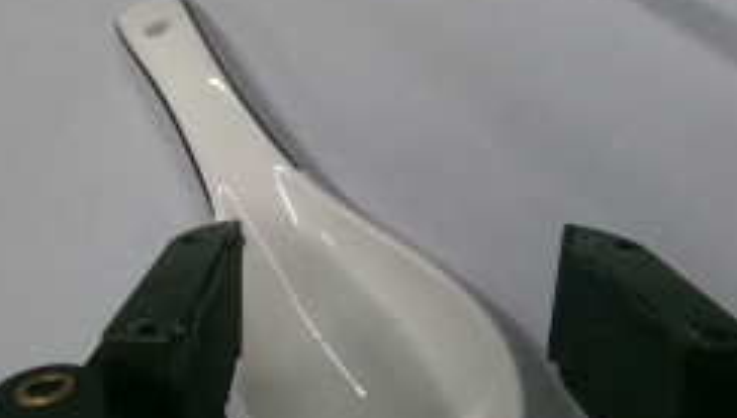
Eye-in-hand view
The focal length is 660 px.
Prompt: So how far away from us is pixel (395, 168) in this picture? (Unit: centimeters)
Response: That's 13.4 centimeters.

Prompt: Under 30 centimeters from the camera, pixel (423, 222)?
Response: yes

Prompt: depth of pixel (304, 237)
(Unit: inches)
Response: That's 4.3 inches.

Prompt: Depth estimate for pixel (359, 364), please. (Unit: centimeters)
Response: Around 9.7 centimeters.

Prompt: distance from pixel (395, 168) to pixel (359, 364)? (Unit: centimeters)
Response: 4.9 centimeters or so.

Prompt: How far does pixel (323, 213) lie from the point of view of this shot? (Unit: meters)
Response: It's 0.111 meters away.

